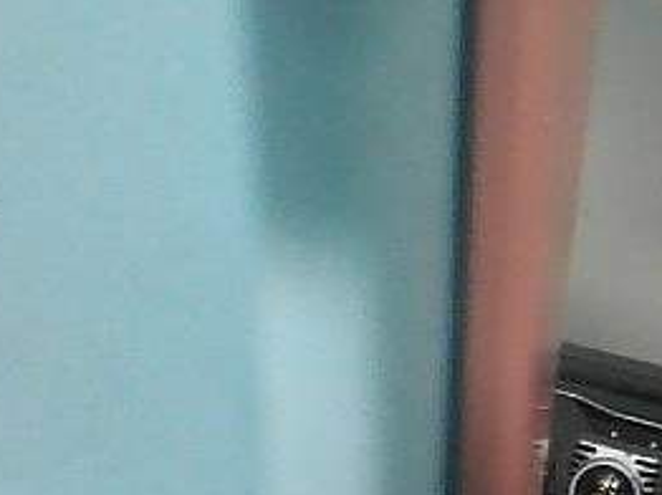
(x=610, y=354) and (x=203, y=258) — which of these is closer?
(x=203, y=258)

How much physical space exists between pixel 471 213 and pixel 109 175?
7.0 cm

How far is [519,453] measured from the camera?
0.099 m

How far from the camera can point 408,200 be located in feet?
0.292

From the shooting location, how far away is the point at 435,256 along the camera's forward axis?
0.303 feet

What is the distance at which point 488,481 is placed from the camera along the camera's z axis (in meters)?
0.097

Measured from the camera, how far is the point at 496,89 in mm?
90

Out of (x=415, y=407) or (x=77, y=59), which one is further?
(x=77, y=59)

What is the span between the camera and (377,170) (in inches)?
3.69

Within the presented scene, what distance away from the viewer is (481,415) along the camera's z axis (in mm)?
98

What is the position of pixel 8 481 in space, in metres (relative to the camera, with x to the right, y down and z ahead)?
(-0.042, 0.031, 0.170)

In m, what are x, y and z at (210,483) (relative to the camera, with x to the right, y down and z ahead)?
(-0.017, 0.033, 0.177)

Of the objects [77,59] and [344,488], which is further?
[77,59]

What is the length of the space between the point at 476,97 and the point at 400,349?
0.78 inches

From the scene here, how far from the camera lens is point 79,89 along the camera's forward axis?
0.144 m

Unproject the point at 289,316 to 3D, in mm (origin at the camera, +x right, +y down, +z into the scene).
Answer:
(-5, 8, 151)

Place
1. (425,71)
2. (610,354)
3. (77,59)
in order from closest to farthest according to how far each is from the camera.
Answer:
1. (425,71)
2. (77,59)
3. (610,354)

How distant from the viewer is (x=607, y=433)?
0.929 meters

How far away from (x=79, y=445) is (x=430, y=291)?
3.44 inches

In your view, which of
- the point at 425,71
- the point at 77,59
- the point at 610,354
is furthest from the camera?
the point at 610,354

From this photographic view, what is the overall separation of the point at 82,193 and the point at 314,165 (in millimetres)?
35

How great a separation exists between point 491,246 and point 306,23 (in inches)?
1.76
